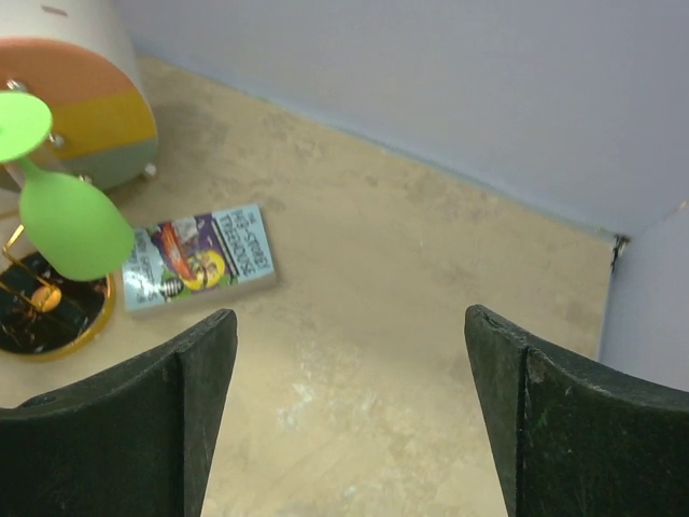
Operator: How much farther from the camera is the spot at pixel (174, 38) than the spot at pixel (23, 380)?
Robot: 232mm
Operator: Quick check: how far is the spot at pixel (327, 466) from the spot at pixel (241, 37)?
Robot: 660mm
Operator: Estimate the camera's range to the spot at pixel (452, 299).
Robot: 613mm
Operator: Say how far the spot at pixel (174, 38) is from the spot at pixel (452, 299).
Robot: 662mm
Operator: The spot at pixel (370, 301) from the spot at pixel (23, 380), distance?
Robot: 451mm
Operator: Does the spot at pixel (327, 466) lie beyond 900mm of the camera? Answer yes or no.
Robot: No
